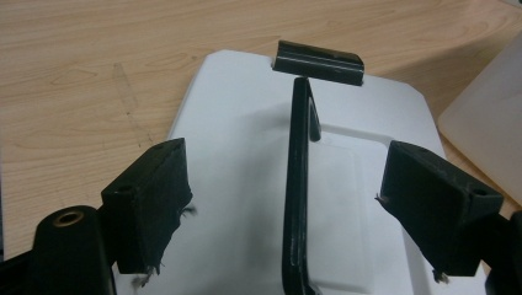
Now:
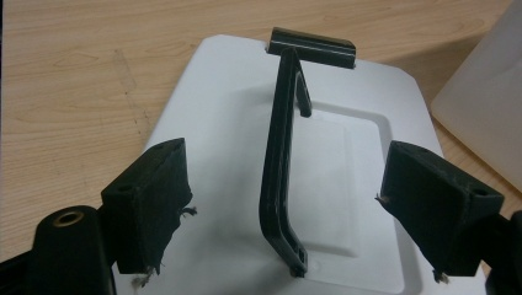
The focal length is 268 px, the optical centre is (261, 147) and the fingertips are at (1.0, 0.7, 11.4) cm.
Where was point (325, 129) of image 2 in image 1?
[335, 154]
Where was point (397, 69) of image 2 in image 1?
[405, 84]
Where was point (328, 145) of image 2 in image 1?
[338, 172]
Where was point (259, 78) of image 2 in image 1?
[266, 99]
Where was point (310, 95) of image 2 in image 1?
[320, 118]
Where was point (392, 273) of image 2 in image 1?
out of view
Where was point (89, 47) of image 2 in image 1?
[87, 61]
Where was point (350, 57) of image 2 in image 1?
[358, 73]
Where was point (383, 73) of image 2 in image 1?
[391, 89]
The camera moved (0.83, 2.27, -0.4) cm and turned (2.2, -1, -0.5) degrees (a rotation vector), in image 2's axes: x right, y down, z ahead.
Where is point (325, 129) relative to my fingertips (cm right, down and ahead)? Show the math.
Same point in image 1: (335, 154)
Lens distortion: small
Corrected for the turn = (335, 154) rotated by (-2.2, 1, 0.5) degrees = (340, 165)
Shift in y = 165 − 129 = 36 px
Pixels from centre = 165 − 147 = 18 px
Depth = (focal length × move down − pixels from centre × move ahead) ÷ shift = (268 × 2.27 − 18 × (-0.4)) ÷ 36 = (608.36 − (-7.2)) ÷ 36 = 615.56 ÷ 36 = 17.1 cm
Right of the camera = (x − centre x) × depth ÷ focal length = (325 − 261) × 17.1 ÷ 268 = 4.1 cm
Down from the camera = (y − centre y) × depth ÷ focal length = (129 − 147) × 17.1 ÷ 268 = -1.1 cm
From the fingertips = (right, down, depth) − fingertips = (4.1, -1.1, 17.1) − (1.0, 0.7, 11.4) = (3.1, -1.8, 5.7) cm
Is that point where the fingertips would close? no
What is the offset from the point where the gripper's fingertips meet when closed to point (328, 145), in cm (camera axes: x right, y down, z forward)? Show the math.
Same point in image 1: (338, 172)
Lens distortion: small
Corrected for the turn = (338, 172) rotated by (-2.2, 1, 0.5) degrees = (343, 183)
Shift in y = 183 − 145 = 38 px
Pixels from centre = 183 − 147 = 36 px
Depth = (focal length × move down − pixels from centre × move ahead) ÷ shift = (268 × 2.27 − 36 × (-0.4)) ÷ 38 = (608.36 − (-14.4)) ÷ 38 = 622.76 ÷ 38 = 16.4 cm
Right of the camera = (x − centre x) × depth ÷ focal length = (328 − 261) × 16.4 ÷ 268 = 4.1 cm
Down from the camera = (y − centre y) × depth ÷ focal length = (145 − 147) × 16.4 ÷ 268 = -0.1 cm
From the fingertips = (right, down, depth) − fingertips = (4.1, -0.1, 16.4) − (1.0, 0.7, 11.4) = (3.1, -0.8, 5.0) cm
Is that point where the fingertips would close? no
